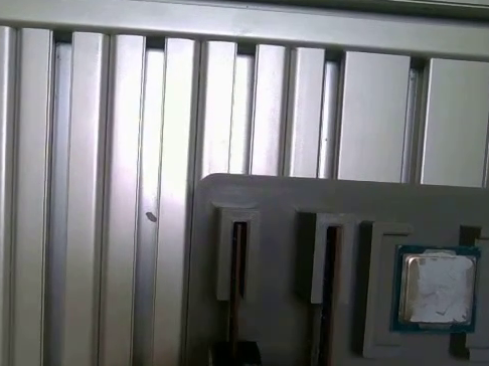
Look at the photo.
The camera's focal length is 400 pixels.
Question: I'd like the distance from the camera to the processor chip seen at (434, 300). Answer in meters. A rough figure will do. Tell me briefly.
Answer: Along the camera's viewing axis, the processor chip seen at (434, 300) is 0.16 m out.

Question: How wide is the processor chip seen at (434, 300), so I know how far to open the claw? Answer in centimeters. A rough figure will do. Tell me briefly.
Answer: The real-world width of the processor chip seen at (434, 300) is close to 4 cm.

